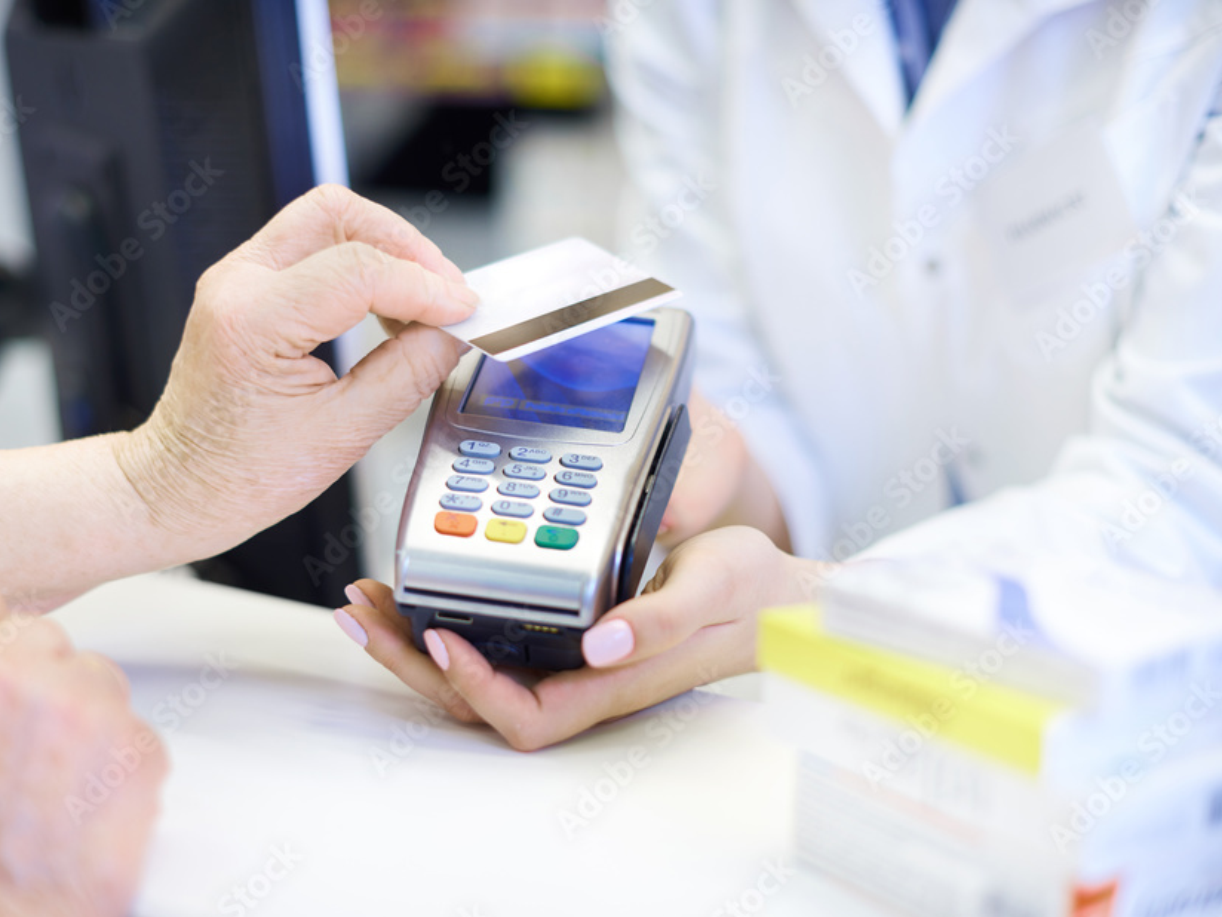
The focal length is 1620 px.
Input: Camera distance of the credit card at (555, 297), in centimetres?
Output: Approximately 54.9 centimetres.
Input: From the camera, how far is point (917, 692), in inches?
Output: Close to 15.9 inches.
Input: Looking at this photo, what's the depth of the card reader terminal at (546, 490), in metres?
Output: The card reader terminal at (546, 490) sits about 0.525 metres away.
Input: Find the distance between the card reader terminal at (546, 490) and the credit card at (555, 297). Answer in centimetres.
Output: Roughly 7.0 centimetres in a straight line.
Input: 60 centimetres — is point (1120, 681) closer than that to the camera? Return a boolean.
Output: True
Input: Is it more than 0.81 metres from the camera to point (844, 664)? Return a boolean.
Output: False
